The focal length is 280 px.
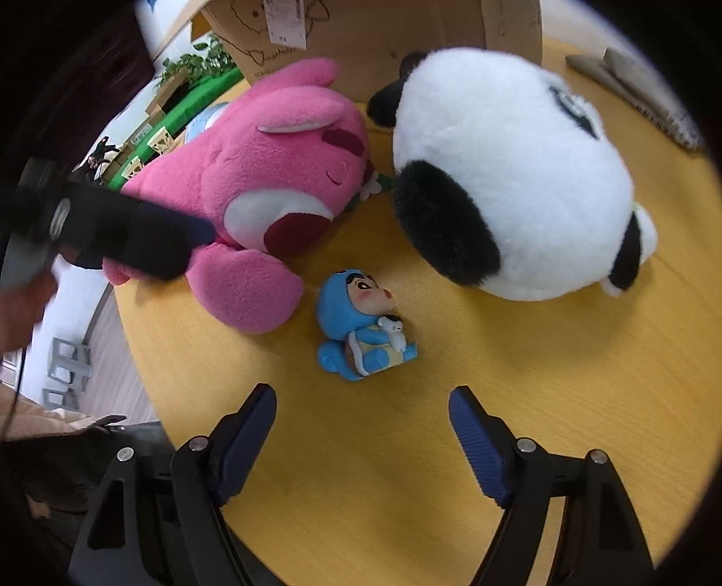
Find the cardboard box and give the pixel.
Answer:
[406,40]

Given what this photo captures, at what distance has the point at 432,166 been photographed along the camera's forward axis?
0.336 feet

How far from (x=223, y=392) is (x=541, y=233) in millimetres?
239

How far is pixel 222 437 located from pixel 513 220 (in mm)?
126

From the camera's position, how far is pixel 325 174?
0.156 metres

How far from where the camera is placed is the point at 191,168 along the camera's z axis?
18.6 centimetres

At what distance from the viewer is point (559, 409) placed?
132mm

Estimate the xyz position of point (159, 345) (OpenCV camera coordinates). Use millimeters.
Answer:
(-228, 39, 252)

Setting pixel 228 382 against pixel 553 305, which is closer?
pixel 553 305

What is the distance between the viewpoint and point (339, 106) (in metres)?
0.135

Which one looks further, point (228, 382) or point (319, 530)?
point (228, 382)

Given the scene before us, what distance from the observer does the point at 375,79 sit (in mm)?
254

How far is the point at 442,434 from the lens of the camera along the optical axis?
15.0 centimetres

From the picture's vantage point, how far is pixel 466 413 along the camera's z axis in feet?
0.315

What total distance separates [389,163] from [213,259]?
0.182m

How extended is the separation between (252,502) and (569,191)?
26.3 centimetres

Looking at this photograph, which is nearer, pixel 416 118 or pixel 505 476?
pixel 505 476

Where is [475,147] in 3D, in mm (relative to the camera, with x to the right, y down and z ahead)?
(44, -62, 86)
